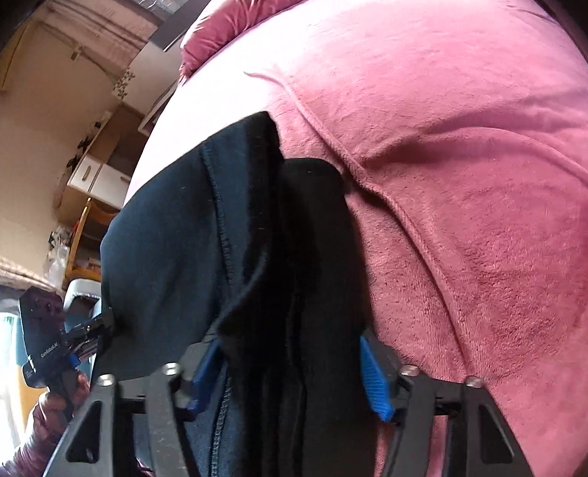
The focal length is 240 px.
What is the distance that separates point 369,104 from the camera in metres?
0.14

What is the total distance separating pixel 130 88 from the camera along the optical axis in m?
1.24

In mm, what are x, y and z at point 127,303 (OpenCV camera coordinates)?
(-166, 61, 186)

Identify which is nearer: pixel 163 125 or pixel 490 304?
pixel 490 304

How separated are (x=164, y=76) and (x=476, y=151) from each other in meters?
1.97

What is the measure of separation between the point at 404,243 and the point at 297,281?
0.06 m

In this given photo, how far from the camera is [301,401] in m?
0.09

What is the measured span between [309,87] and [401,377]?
0.710 ft

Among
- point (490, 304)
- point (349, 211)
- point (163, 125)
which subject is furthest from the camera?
point (163, 125)

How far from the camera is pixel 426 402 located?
52 millimetres

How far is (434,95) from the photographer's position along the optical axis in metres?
0.11

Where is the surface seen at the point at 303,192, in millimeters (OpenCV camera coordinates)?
(5, -25, 126)

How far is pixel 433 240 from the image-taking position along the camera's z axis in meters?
0.10

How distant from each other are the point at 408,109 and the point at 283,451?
20.7cm

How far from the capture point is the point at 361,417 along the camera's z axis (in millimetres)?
87

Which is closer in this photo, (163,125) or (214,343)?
(214,343)

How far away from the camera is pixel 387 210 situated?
121 mm

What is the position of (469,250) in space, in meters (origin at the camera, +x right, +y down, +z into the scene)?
(0.081, 0.003, 0.087)

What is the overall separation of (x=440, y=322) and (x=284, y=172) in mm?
112

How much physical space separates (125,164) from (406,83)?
8.302ft

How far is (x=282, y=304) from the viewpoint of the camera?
0.359 ft

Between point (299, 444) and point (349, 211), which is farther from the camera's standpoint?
point (349, 211)

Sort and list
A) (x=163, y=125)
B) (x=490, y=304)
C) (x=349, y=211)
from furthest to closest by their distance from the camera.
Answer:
(x=163, y=125) > (x=349, y=211) > (x=490, y=304)
